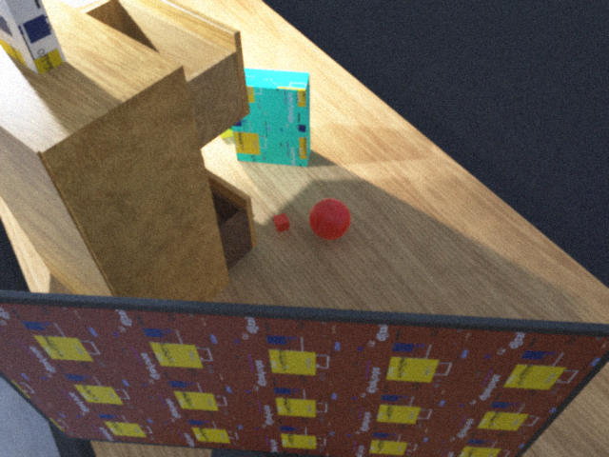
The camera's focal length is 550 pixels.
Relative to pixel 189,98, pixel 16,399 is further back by 67 cm.
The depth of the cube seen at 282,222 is 108 cm.
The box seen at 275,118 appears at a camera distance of 112 cm.
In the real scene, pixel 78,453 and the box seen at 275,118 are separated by 108 cm, point to point.
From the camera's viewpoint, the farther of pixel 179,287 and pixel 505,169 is pixel 505,169.
